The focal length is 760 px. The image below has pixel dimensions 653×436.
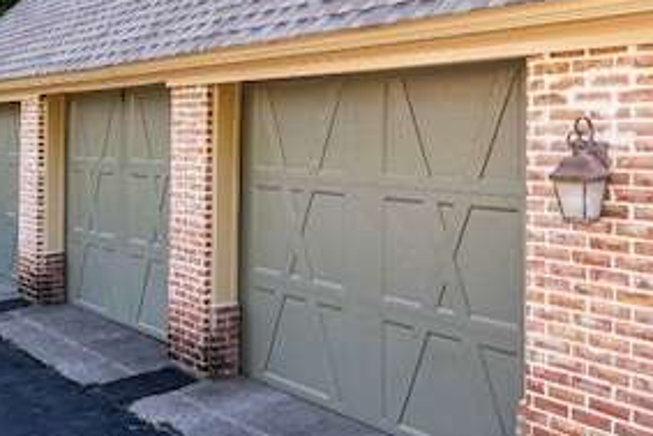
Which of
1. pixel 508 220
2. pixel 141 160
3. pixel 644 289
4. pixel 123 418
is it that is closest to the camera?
pixel 644 289

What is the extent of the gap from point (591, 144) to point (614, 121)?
0.50ft

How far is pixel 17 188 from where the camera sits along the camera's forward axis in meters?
10.7

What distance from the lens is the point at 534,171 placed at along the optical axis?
12.7ft

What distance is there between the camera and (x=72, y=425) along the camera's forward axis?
581 cm

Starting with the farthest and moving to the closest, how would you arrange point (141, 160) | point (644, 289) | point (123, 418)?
point (141, 160) → point (123, 418) → point (644, 289)

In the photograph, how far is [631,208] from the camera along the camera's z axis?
344 cm

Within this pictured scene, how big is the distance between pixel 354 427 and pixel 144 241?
11.3 ft

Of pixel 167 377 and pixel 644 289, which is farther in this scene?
pixel 167 377

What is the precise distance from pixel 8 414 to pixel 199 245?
1.83 m

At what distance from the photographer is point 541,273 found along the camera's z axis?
388 centimetres

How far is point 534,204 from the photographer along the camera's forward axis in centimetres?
388

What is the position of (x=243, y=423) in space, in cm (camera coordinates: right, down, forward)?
(-56, 143, 568)

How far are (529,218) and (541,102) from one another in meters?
0.61

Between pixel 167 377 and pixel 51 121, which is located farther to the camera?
pixel 51 121

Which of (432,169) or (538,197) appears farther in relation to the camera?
(432,169)

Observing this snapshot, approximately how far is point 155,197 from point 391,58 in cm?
387

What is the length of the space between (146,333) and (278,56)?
12.4ft

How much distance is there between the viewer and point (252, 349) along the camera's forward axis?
259 inches

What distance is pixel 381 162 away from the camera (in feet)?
17.1

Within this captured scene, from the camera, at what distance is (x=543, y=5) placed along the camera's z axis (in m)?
3.48

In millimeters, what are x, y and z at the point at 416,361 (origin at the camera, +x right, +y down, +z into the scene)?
(610, 927, 5112)

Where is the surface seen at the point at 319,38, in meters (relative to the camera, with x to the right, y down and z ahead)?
(-0.04, -1.16, 4.81)
